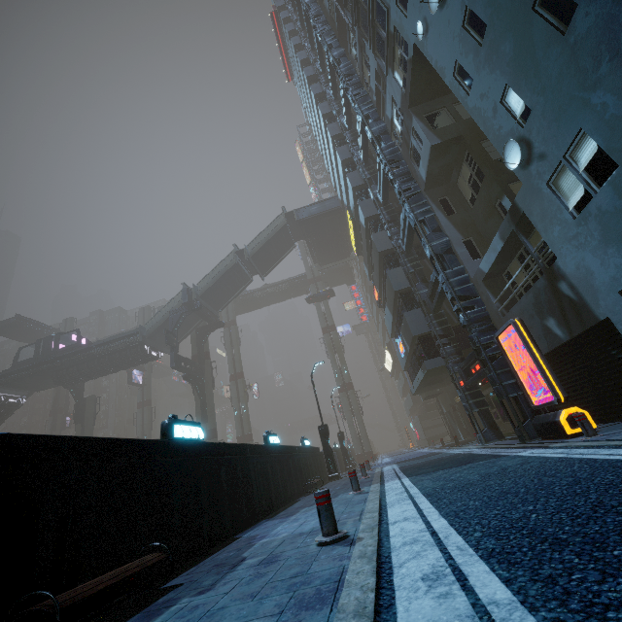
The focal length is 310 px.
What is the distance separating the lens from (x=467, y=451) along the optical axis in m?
13.3

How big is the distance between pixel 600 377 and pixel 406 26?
1585 centimetres

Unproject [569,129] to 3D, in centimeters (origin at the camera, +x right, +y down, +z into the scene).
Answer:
(623, -438, 751)

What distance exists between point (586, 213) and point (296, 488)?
12.8 metres

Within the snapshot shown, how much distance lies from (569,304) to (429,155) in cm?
999

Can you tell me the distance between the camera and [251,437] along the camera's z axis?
1697 inches

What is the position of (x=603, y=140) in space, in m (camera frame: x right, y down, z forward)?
(6.37, -3.72, 6.78)

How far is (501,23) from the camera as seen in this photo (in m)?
8.52

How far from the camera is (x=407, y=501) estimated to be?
5555mm

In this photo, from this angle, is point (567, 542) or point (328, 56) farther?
point (328, 56)

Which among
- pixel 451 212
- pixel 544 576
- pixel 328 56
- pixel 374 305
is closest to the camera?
pixel 544 576

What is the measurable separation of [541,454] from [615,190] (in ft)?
19.9

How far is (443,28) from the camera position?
11.2 meters

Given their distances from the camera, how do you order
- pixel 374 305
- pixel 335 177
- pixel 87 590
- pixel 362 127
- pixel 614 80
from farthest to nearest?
pixel 374 305 → pixel 335 177 → pixel 362 127 → pixel 614 80 → pixel 87 590

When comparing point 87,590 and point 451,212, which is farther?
point 451,212

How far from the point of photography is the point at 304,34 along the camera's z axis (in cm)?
3044

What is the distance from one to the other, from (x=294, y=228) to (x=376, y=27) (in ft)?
74.3

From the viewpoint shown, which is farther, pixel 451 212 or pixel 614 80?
pixel 451 212

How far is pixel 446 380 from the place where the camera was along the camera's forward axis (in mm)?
21625

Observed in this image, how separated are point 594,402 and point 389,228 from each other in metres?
13.1

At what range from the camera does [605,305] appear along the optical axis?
7996 millimetres

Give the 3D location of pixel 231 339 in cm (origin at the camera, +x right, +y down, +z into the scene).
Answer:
(-1267, 459, 4975)

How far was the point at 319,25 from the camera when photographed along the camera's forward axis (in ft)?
72.3
